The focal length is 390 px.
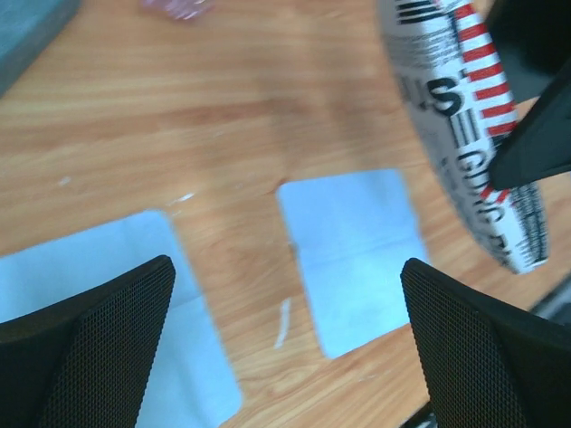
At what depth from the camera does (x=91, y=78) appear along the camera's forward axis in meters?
0.244

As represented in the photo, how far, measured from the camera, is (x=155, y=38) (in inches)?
10.84

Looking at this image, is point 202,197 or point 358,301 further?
point 358,301

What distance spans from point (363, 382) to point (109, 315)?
237mm

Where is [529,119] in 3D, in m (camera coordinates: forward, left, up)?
(0.148, -0.093, 0.036)

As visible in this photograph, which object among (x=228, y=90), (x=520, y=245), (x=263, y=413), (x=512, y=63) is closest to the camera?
(x=520, y=245)

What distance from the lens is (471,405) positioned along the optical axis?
0.092 m

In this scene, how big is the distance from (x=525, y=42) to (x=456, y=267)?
0.769ft

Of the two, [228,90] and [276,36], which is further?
[276,36]

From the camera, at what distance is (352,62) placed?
38.3cm

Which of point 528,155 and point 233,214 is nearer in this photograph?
point 528,155

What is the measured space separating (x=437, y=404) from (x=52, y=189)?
213mm

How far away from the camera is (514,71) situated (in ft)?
0.671

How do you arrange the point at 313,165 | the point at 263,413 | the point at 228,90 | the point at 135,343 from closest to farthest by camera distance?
the point at 135,343, the point at 263,413, the point at 228,90, the point at 313,165

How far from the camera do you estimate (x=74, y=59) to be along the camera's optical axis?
24.2 cm

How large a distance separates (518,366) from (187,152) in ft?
0.761

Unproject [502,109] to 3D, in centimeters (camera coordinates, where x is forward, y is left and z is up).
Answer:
(15.5, -8.7, 4.2)

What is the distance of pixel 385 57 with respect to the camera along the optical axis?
0.413 metres

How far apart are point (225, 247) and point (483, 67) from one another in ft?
0.586

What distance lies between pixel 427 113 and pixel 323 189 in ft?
0.517

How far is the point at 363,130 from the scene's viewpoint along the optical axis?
0.363 m

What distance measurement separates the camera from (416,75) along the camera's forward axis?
0.507 ft

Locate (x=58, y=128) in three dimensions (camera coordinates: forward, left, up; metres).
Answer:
(0.226, 0.132, 0.049)
